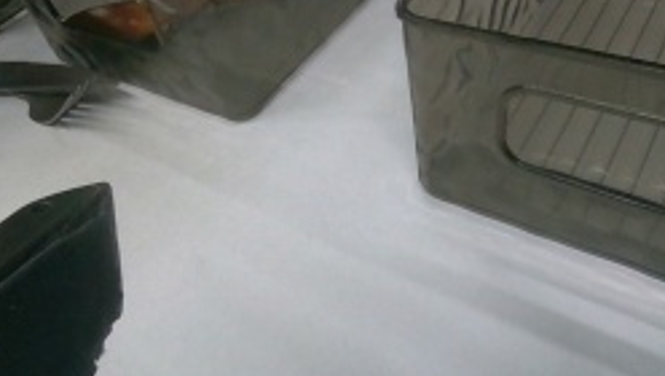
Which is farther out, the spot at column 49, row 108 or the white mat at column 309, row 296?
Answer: The spot at column 49, row 108
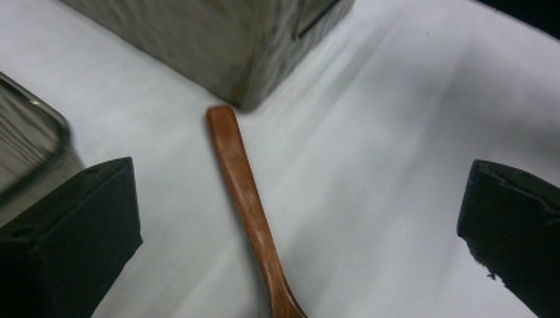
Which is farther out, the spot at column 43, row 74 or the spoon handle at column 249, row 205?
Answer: The spot at column 43, row 74
